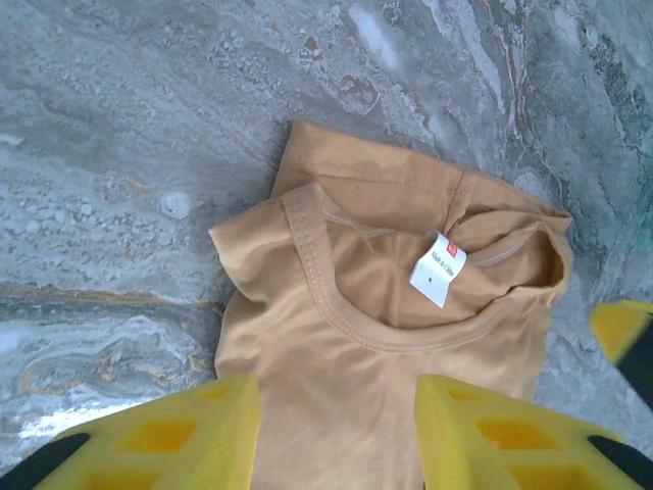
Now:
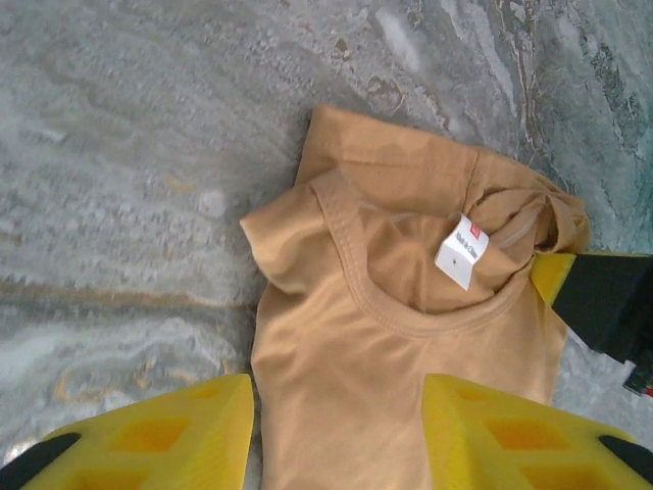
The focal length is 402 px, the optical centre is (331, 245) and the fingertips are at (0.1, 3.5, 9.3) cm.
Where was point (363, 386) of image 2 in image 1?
[327, 394]
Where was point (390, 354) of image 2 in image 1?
[356, 365]
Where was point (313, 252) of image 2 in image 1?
[278, 265]
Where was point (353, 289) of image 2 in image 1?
[318, 301]
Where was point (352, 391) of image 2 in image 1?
[315, 398]
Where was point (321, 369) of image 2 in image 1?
[285, 374]
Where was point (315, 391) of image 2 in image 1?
[278, 395]
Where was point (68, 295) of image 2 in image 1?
[31, 294]
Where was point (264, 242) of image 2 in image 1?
[231, 252]
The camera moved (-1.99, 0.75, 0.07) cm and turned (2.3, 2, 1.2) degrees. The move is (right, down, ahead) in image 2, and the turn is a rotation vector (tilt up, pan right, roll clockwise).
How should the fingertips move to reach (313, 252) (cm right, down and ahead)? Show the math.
Same point in image 1: (278, 265)
Lens distortion: small
Corrected for the turn = (278, 265) rotated by (-2.3, -2, -1.2) degrees = (264, 283)
Parallax in x = 264 - 313 = -49 px
Pixels from centre = 264 - 331 = -67 px
Depth = (focal length * move right - pixels from centre * move ahead) / parallax = (402 * (-1.99) - (-67) * 0.07) / (-49) = (-799.98 - (-4.69)) / (-49) = -795.29 / (-49) = 16.2 cm
Right of the camera = (x - centre x) * depth / focal length = (313 - 331) * 16.2 / 402 = -0.7 cm
Down from the camera = (y - centre y) * depth / focal length = (252 - 245) * 16.2 / 402 = 0.3 cm
From the fingertips = (right, down, depth) - fingertips = (-0.7, 0.3, 16.2) - (0.1, 3.5, 9.3) = (-0.8, -3.2, 6.9) cm
If I closed now, would that point be between the fingertips? no
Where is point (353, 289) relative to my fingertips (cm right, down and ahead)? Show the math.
Same point in image 1: (318, 301)
Lens distortion: small
Corrected for the turn = (318, 301) rotated by (-2.3, -2, -1.2) degrees = (305, 318)
Parallax in x = 305 - 353 = -48 px
Pixels from centre = 305 - 331 = -26 px
Depth = (focal length * move right - pixels from centre * move ahead) / parallax = (402 * (-1.99) - (-26) * 0.07) / (-48) = (-799.98 - (-1.82)) / (-48) = -798.16 / (-48) = 16.6 cm
Right of the camera = (x - centre x) * depth / focal length = (353 - 331) * 16.6 / 402 = 0.9 cm
Down from the camera = (y - centre y) * depth / focal length = (289 - 245) * 16.6 / 402 = 1.8 cm
From the fingertips = (right, down, depth) - fingertips = (0.9, 1.8, 16.6) - (0.1, 3.5, 9.3) = (0.8, -1.7, 7.3) cm
If I closed now, would that point be between the fingertips? no
